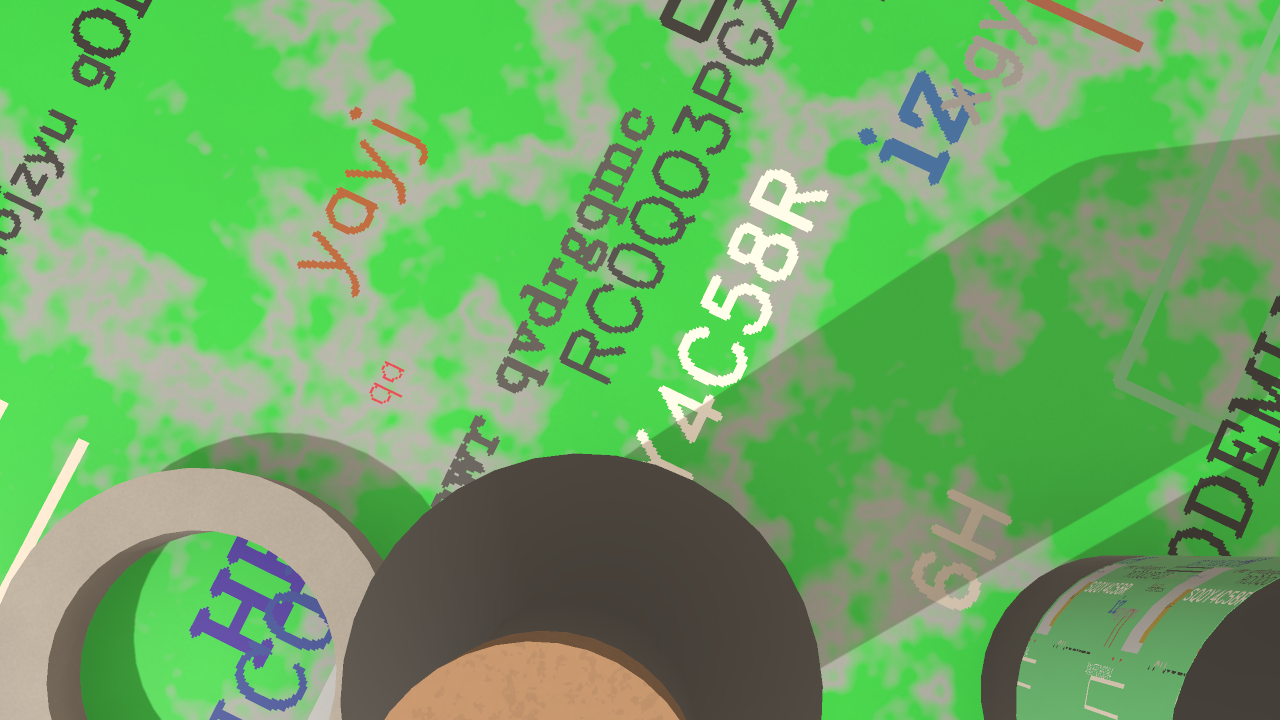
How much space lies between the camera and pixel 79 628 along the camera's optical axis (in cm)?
41.7

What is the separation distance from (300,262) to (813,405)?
0.501 ft

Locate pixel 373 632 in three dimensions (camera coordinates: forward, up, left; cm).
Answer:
(22.8, -4.1, 4.0)

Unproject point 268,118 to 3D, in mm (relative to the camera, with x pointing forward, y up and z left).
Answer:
(442, 70, 108)

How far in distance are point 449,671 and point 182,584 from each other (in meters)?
0.32

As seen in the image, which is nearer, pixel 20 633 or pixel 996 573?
pixel 20 633

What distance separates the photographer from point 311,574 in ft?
1.32

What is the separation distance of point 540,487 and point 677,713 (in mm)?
103

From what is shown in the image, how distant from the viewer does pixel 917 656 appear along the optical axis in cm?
42.3

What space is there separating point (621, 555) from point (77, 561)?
245mm

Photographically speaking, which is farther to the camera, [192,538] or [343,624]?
[192,538]

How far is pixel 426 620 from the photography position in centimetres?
20.9

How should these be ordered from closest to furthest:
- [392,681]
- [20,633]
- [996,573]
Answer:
[392,681] → [20,633] → [996,573]

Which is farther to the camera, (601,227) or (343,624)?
(601,227)

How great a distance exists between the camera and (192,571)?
0.42 m

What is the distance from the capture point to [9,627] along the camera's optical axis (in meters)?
0.40

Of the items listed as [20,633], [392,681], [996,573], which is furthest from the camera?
[996,573]

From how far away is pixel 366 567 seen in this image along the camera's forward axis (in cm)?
40.2

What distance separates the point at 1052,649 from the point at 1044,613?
0.03 metres

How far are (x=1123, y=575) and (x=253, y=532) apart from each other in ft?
0.73

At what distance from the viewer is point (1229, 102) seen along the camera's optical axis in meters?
0.44

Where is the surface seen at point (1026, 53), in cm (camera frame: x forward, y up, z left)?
(44.4, 9.0, -11.3)

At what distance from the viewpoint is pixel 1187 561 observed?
1.121 feet
